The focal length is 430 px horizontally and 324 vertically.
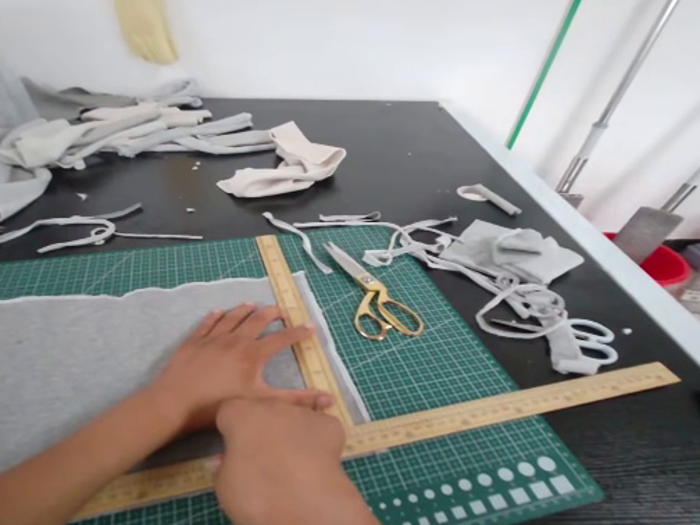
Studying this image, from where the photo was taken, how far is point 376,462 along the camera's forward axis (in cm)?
33.0

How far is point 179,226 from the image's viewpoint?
596mm

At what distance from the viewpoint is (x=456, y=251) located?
583 millimetres

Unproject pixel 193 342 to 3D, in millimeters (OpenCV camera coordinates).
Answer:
(-146, 99, 384)

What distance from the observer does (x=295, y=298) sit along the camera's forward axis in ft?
1.56

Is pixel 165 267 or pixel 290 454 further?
pixel 165 267

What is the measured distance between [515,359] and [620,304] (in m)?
0.20

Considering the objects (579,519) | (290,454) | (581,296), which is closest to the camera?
(290,454)

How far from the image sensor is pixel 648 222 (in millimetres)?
1437

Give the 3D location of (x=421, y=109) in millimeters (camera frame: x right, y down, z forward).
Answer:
(182, -530, 1137)

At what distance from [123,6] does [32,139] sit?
0.53 m

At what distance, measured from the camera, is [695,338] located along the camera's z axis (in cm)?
48.2

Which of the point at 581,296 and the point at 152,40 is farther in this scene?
the point at 152,40

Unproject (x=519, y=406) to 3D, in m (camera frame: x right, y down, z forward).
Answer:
(0.146, 0.167, 0.378)

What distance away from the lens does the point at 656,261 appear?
1.54 m

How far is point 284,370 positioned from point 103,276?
0.922 ft

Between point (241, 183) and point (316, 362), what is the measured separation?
1.351 ft

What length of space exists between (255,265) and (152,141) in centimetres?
50.5

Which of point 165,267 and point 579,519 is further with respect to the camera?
point 165,267

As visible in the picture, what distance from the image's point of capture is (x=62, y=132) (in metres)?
0.73

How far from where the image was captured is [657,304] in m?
0.54

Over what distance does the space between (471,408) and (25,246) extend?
0.59 m

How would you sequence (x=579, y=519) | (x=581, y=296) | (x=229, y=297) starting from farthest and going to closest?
(x=581, y=296) > (x=229, y=297) > (x=579, y=519)
